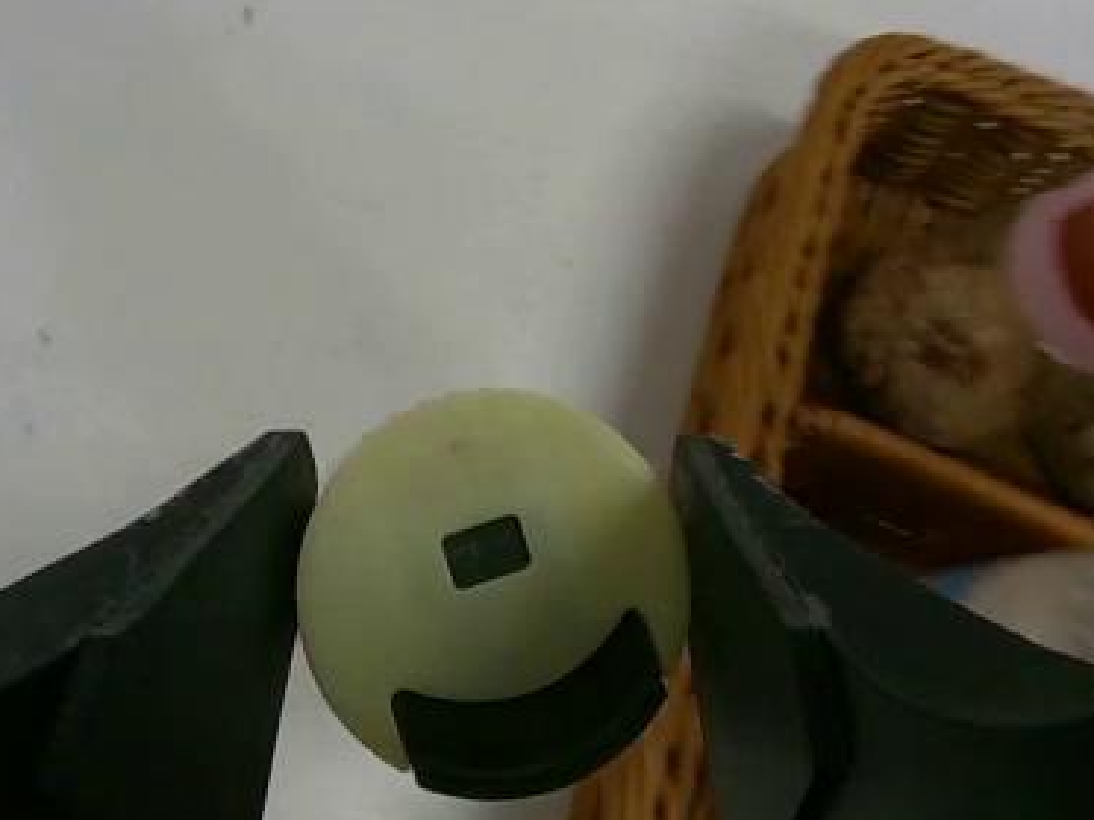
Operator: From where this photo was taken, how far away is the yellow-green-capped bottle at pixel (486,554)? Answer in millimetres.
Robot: about 129 millimetres
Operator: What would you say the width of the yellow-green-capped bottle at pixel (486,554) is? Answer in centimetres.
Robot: about 4.4 centimetres
